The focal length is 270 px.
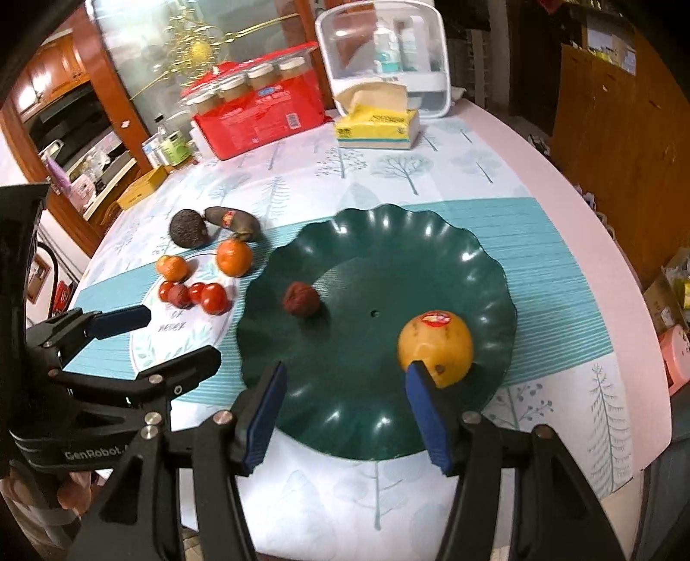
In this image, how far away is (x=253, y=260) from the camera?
0.308 metres

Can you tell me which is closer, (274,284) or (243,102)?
(274,284)

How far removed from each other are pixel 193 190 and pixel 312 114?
0.321m

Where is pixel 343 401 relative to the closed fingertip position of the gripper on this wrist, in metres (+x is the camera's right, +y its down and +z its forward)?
(-0.003, 0.043, 0.062)

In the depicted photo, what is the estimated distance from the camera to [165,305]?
11.96 inches

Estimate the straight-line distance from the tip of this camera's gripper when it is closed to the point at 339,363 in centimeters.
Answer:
8.3

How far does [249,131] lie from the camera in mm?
489

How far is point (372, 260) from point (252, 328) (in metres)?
0.134

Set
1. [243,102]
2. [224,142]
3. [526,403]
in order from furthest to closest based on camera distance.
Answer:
[224,142], [243,102], [526,403]

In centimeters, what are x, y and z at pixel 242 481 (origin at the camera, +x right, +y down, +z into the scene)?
(-8.8, 15.7, 17.2)

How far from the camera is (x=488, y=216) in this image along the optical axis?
0.274 meters

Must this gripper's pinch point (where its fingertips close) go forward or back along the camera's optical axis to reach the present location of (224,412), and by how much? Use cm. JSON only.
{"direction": "back", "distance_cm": 5.2}

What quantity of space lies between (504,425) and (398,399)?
0.294ft

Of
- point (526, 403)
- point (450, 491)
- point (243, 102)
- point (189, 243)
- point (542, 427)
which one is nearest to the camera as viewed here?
point (542, 427)

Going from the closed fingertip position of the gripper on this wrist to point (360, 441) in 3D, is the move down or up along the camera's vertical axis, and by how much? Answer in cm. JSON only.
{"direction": "down", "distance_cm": 6.2}

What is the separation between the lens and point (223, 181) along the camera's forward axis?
0.466 meters

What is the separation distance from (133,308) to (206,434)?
0.156 metres

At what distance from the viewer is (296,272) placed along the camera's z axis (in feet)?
0.876

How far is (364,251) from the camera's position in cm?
26.9

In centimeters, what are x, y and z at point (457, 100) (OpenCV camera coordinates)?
(30.2, -53.4, 52.3)

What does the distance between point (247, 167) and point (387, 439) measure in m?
0.542

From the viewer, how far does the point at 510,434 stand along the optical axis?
0.222 feet

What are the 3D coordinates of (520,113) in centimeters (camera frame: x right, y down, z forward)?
(196.4, -206.3, 193.9)

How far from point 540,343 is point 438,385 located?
0.113 metres

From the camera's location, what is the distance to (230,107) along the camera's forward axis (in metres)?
0.420

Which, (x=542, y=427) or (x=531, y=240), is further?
(x=531, y=240)

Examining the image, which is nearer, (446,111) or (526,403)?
(526,403)
